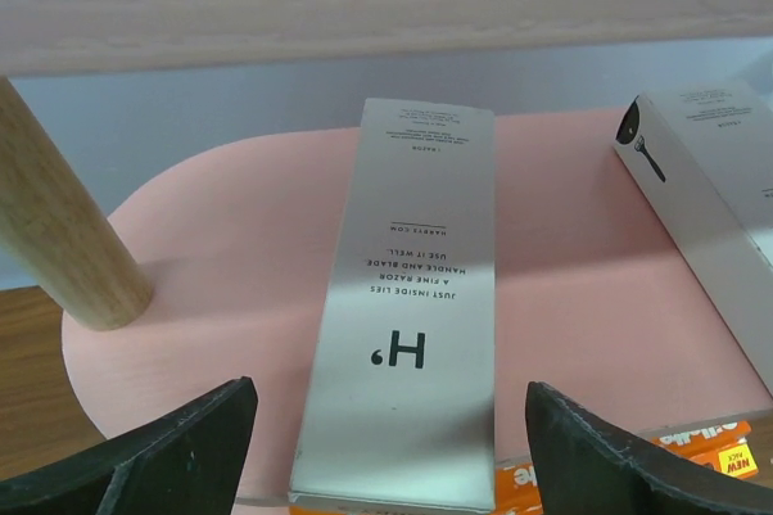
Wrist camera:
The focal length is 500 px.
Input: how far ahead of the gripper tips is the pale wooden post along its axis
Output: about 3.8 centimetres
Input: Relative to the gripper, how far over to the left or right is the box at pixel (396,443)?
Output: right by 0.2 centimetres
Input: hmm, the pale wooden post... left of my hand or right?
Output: left
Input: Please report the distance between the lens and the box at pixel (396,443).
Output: about 14.2 centimetres
